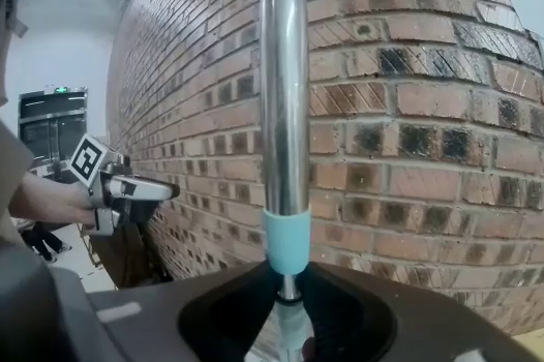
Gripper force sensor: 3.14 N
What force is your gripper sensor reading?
3.14 N

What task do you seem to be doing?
Gripping or handling a metal pole

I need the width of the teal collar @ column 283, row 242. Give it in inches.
1.0

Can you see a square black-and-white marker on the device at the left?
Yes, there is one.

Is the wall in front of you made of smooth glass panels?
No, it's a brick wall.

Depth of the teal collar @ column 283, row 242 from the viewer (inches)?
3.2

